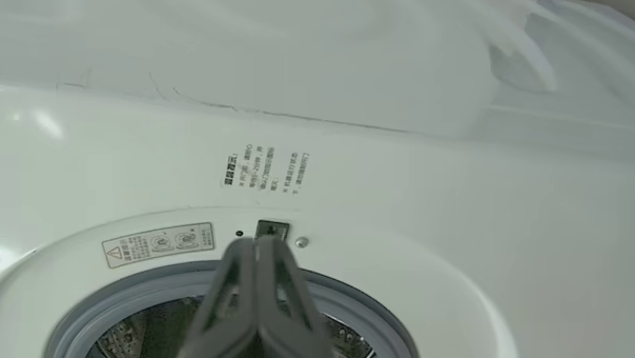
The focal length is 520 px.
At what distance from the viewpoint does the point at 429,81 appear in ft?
1.267

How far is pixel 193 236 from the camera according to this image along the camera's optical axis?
0.357m

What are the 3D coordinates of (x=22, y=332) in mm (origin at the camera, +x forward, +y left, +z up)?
(392, 243, -125)

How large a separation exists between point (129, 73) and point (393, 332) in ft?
0.942

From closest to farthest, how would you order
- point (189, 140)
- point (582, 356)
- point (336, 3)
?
point (189, 140) < point (582, 356) < point (336, 3)

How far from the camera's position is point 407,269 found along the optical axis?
393 millimetres

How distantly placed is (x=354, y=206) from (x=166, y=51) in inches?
6.20

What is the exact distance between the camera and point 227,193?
12.39 inches

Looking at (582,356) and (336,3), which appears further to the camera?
(336,3)

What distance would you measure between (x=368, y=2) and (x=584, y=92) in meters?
0.226

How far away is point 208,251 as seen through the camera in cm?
36.6

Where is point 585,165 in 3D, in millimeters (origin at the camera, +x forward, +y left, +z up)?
(337, -160, 7)

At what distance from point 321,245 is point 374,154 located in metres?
0.091

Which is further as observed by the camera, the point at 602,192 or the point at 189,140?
the point at 602,192

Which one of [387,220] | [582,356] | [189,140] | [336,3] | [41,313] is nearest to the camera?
[189,140]

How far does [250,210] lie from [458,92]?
16.5 centimetres

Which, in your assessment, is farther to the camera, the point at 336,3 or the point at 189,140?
the point at 336,3

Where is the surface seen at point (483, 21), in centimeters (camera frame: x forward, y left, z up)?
(59.2, -17.2, 16.6)

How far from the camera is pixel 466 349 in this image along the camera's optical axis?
45.7 cm

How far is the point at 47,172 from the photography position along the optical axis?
0.294 meters

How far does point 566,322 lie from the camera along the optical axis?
416mm

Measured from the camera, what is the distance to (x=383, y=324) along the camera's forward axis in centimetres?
42.4

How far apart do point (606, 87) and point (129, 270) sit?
0.413m
